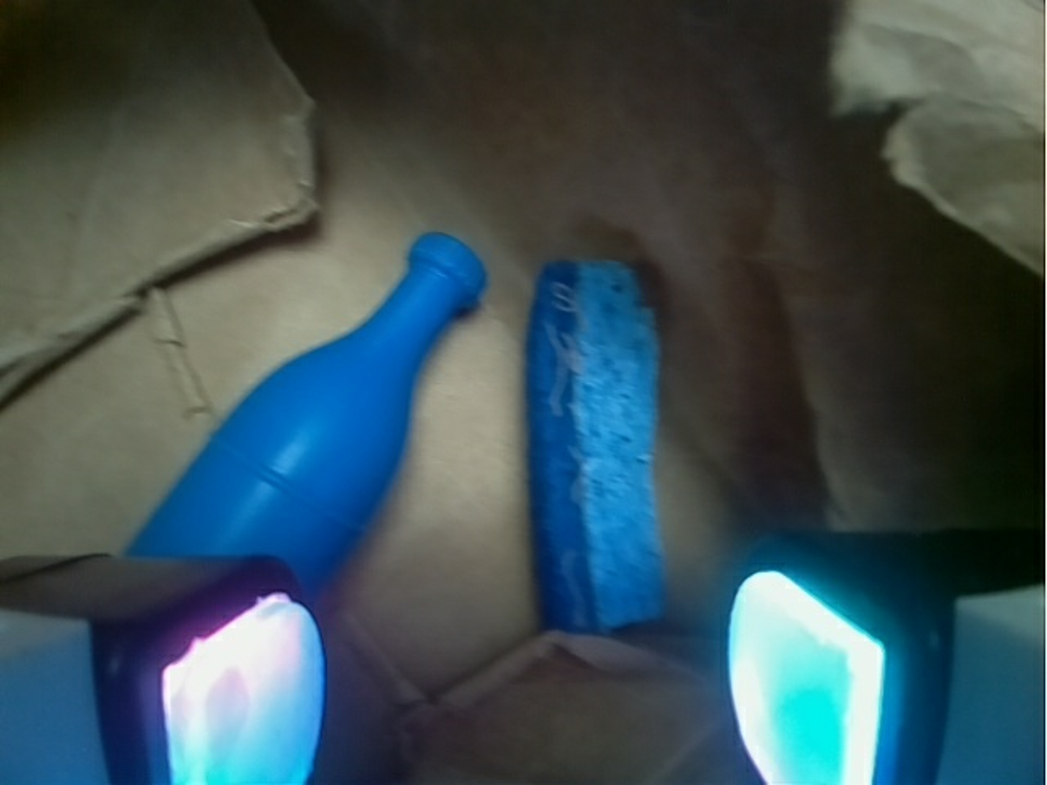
- camera-to-blue sponge distance: 11 cm
- the blue sponge max extent: 7 cm
